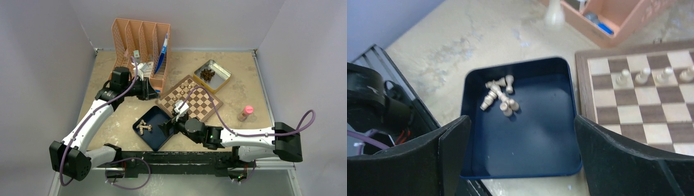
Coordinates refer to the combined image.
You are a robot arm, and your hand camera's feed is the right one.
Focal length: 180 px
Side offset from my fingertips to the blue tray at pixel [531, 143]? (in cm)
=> right by 1.4 cm
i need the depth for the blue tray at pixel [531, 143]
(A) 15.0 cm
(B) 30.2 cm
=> B
